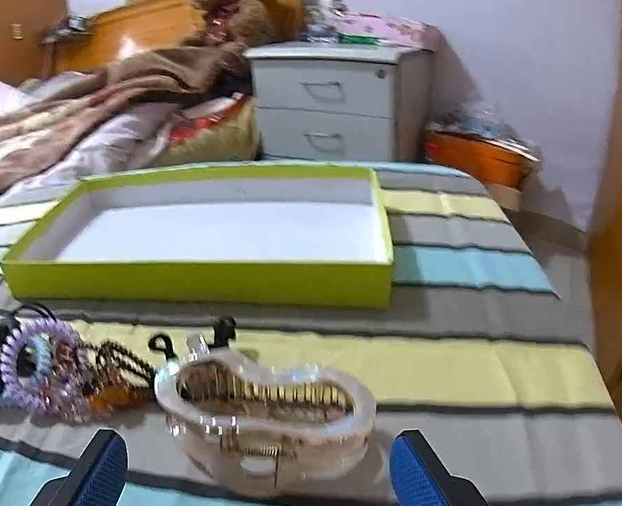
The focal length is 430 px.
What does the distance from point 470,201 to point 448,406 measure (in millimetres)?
252

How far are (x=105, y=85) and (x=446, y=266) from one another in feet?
4.471

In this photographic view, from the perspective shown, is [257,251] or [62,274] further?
[257,251]

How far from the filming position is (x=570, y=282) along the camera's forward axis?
46.02 inches

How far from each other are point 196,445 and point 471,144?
120.7 centimetres

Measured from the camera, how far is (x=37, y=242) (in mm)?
307

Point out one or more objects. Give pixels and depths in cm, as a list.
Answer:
- box (202, 277): 25.3 cm

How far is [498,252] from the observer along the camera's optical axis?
316 mm

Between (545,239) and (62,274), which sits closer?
(62,274)

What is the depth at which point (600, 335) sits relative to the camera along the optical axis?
2.810 ft

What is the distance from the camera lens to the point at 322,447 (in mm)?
150

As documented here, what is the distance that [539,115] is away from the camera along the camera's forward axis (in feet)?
3.974

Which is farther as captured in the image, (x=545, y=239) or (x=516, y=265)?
(x=545, y=239)

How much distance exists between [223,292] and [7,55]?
230.6 cm

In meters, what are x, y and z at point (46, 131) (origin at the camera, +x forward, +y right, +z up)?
(1.027, -0.734, 0.385)

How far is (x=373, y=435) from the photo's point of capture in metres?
0.181

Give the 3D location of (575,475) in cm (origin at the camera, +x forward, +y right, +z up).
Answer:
(15.5, 13.1, -9.6)

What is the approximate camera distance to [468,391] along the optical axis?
7.93 inches
